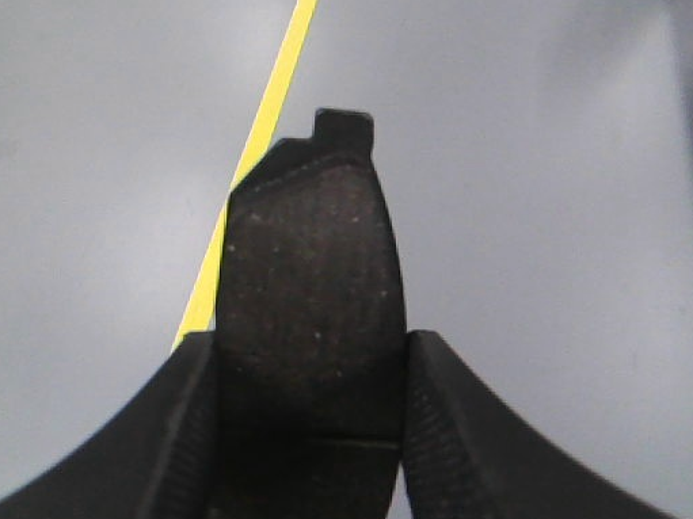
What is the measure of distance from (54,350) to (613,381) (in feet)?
3.33

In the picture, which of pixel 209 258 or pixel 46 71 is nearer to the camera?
pixel 209 258

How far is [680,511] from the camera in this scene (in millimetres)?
1138

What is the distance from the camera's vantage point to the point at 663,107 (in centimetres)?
164.0

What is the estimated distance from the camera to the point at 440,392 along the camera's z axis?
0.321ft

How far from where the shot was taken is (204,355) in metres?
0.11

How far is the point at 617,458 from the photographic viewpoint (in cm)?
118.0

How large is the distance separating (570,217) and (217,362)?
4.687 ft

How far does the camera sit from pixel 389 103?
1.61m

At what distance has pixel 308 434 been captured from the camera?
11.7 cm

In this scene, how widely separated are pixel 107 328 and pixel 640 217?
1.11 metres

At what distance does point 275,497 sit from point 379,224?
0.05 m

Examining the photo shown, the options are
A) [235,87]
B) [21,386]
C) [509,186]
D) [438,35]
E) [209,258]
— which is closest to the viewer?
[21,386]

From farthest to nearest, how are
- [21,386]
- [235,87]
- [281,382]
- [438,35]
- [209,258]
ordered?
[438,35]
[235,87]
[209,258]
[21,386]
[281,382]

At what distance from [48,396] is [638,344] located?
1076mm

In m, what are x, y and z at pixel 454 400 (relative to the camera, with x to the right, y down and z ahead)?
(0.015, 0.019, 0.095)

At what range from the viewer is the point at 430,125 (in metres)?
1.58

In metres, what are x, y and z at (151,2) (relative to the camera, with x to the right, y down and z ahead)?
(-0.539, -0.713, 1.784)

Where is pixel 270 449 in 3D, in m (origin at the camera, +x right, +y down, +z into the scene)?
(-0.013, 0.033, 0.117)

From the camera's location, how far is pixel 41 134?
4.933ft

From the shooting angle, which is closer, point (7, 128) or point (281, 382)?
point (281, 382)

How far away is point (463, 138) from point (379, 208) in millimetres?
1485

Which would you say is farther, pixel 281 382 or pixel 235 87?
pixel 235 87
